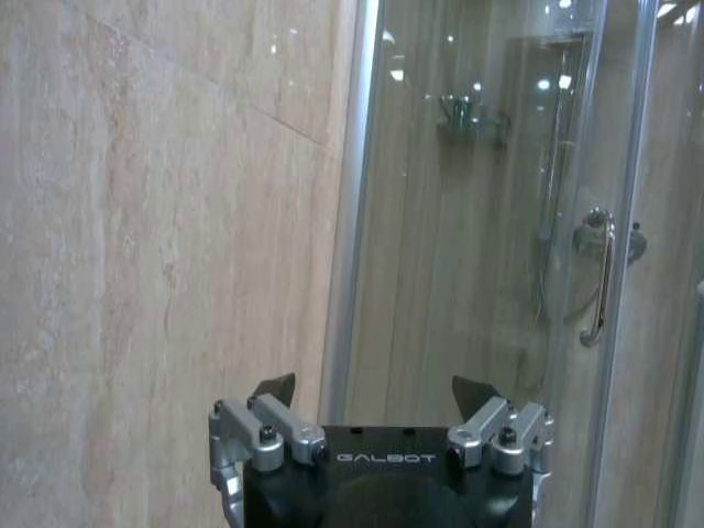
How far does the camera sit from the spot at (450, 243)? Round it. Spell it out. Sixty-five centimetres
Which is the more distant of the spot at (338, 227) and the spot at (182, 391)? The spot at (338, 227)
depth from camera for the spot at (97, 311)
Round it. Spell it out. Thirty centimetres
